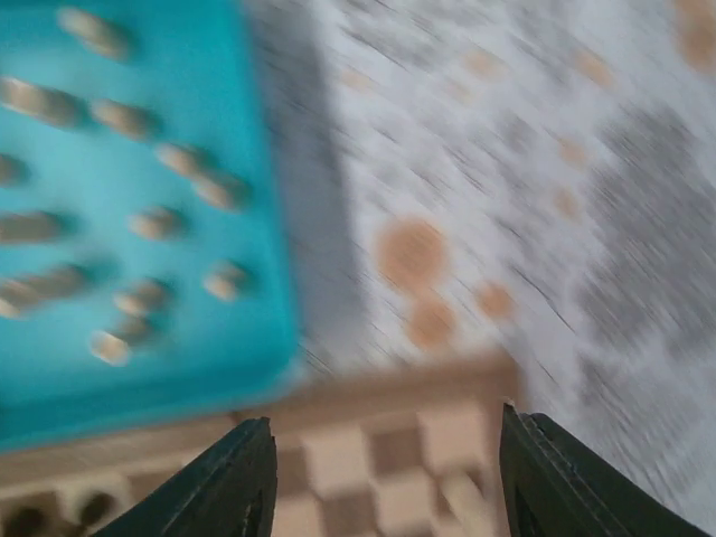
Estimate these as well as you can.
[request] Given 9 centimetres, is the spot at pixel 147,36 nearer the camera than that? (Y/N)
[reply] N
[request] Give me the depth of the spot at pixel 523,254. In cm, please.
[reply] I'd estimate 26.3 centimetres.
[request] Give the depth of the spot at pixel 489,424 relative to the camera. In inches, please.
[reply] It's 9.8 inches away.
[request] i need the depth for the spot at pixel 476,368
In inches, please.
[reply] Roughly 9.6 inches from the viewpoint.
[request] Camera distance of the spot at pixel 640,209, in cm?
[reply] I'd say 26.5 centimetres.
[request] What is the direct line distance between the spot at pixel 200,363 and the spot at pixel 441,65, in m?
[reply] approx 0.198 metres
